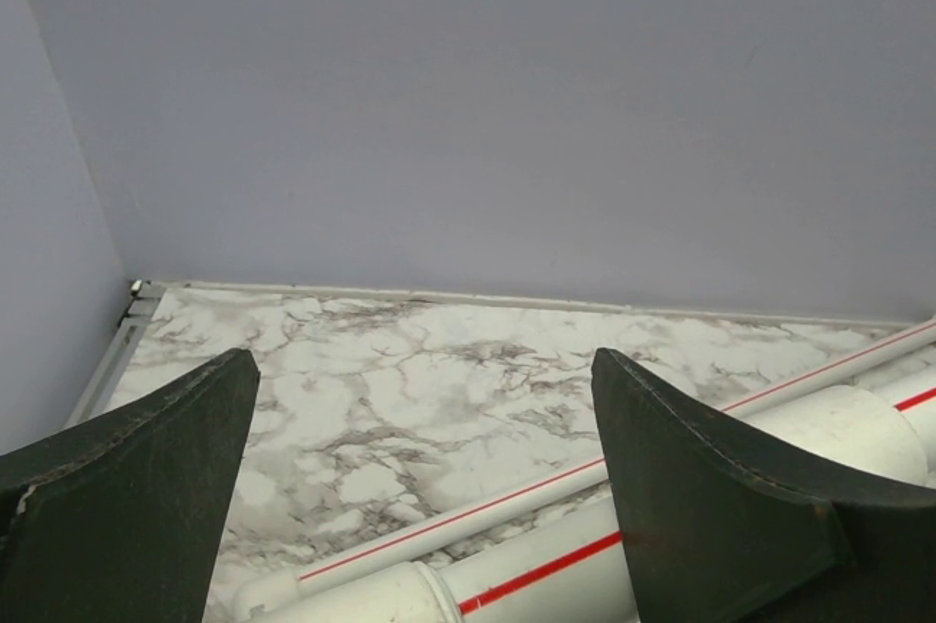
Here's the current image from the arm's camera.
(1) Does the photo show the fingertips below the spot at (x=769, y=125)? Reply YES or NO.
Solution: YES
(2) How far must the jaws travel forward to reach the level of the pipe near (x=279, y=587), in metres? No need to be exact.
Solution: Roughly 0.04m
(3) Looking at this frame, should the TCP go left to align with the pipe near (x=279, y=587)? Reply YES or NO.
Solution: YES
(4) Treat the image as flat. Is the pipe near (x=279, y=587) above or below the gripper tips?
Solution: Below
